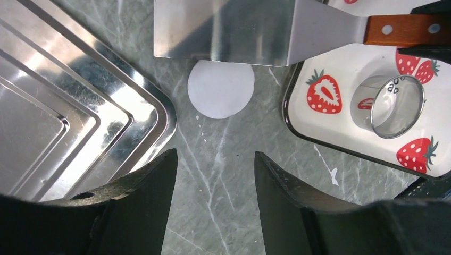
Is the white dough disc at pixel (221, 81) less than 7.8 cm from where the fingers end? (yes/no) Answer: no
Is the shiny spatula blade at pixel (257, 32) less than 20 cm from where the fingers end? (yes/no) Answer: yes
